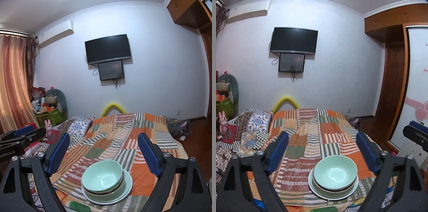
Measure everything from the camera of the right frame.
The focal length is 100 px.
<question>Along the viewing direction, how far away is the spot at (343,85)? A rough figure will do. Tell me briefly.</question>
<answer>Looks like 188 cm.</answer>
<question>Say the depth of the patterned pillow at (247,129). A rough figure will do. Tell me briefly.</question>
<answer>65 cm.</answer>
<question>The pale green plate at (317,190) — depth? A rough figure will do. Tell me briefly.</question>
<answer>Estimated at 25 cm.</answer>
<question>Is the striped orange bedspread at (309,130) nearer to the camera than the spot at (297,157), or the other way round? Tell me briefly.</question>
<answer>The spot at (297,157) sits closer.</answer>
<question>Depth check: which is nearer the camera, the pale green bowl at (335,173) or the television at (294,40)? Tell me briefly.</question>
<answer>Should be the pale green bowl.</answer>
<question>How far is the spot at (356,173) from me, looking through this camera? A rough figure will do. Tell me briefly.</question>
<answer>The spot at (356,173) sits about 25 cm away.</answer>
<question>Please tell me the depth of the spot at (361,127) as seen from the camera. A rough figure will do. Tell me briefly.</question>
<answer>Somewhere near 203 cm.</answer>
